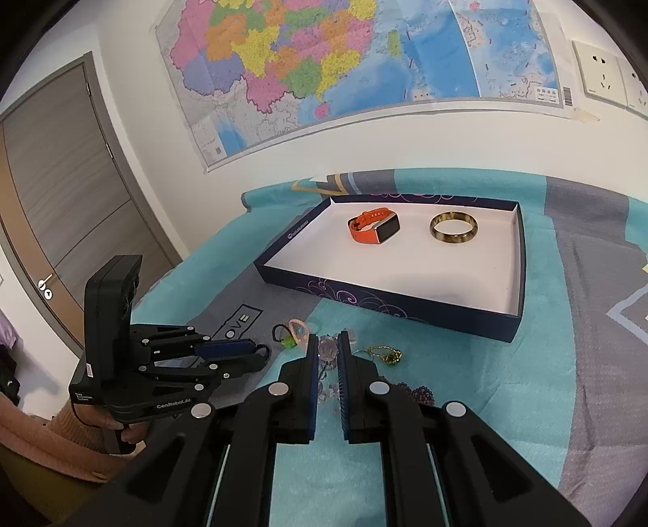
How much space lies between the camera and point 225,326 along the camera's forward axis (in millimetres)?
280

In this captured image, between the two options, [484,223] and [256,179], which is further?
[256,179]

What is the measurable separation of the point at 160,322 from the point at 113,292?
0.279m

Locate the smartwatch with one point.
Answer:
[374,225]

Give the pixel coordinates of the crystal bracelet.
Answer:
[326, 349]

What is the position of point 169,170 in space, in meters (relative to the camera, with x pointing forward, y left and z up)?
(0.841, 0.675, 0.471)

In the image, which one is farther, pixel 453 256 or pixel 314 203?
pixel 314 203

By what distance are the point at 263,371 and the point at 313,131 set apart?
1.412 ft

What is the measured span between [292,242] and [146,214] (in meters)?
1.278

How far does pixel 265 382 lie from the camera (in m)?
0.202

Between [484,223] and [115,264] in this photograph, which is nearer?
[115,264]

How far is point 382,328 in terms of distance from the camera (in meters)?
0.209

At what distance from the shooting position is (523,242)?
17.9 centimetres

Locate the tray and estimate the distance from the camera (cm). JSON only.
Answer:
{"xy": [405, 304], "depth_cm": 19.3}

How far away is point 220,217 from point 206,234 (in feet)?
0.735

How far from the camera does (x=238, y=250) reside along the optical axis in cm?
43.6

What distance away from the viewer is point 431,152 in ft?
1.090

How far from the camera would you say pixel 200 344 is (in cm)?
20.6

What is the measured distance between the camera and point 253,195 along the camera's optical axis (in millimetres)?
602

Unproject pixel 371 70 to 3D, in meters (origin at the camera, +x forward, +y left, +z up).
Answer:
(0.283, -0.072, 0.330)
